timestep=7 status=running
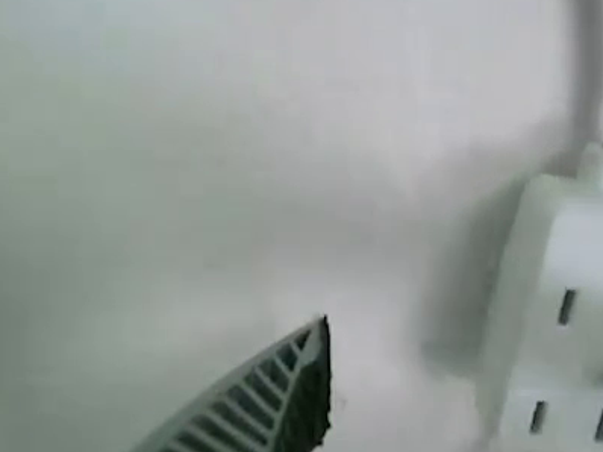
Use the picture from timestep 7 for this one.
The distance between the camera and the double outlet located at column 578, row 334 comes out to 0.123 m.
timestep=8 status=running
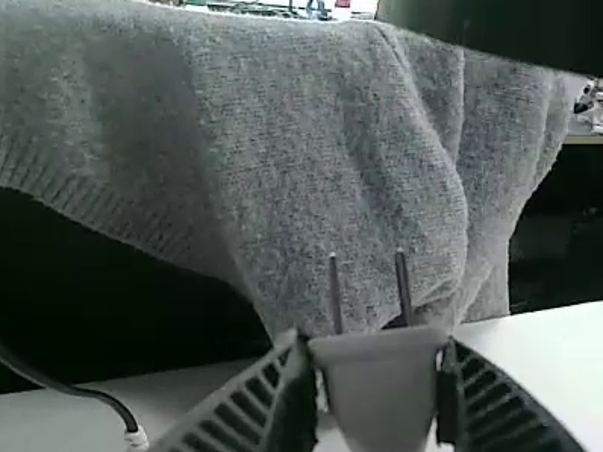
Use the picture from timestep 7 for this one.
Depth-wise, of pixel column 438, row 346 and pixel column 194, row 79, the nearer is pixel column 194, row 79.
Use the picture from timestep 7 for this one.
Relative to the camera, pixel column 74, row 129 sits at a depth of 0.130 m.
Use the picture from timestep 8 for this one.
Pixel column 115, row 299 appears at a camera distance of 0.437 m.
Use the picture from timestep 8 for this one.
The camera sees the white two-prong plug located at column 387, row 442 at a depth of 0.123 m.
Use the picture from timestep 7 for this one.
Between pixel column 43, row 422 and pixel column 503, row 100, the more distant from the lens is pixel column 43, row 422.
